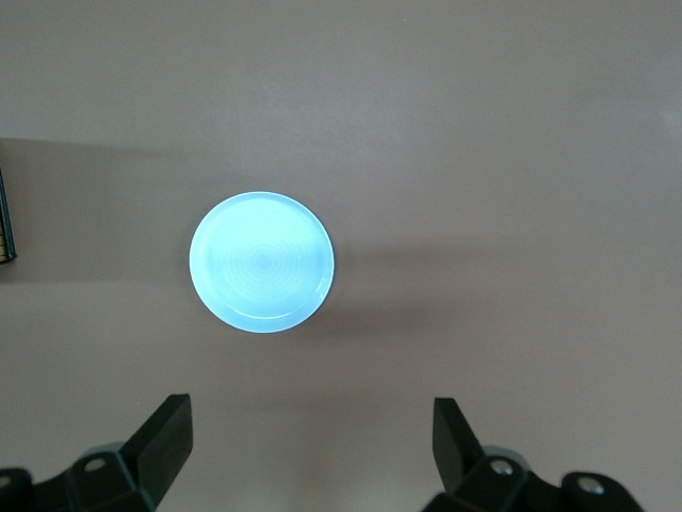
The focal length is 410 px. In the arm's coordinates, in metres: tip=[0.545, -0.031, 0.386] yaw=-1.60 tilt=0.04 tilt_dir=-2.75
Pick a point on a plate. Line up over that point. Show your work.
Plate: at (261, 253)
Going straight down, the gripper lands at: (327, 260)
Offset right in the image ≈ -0.084 m
Offset up in the image ≈ 0.009 m
Image right, in the arm's axes = (cos(yaw), sin(yaw)) = (cos(-1.60), sin(-1.60)) = (-0.029, -1.000)
Image up, in the arm's axes = (-sin(yaw), cos(yaw)) = (1.000, -0.029)
Move = offset right × image right + offset up × image up = -0.084 × (-0.029, -1.000) + 0.009 × (1.000, -0.029) = (0.011, 0.084) m
Target = tip + move = (0.545, -0.031) + (0.011, 0.084) = (0.556, 0.053) m
Length of the move = √(0.011² + 0.084²) = 0.085 m
Lined up before the move (within 0.02 m)? 0.085 ≥ 0.02, so no
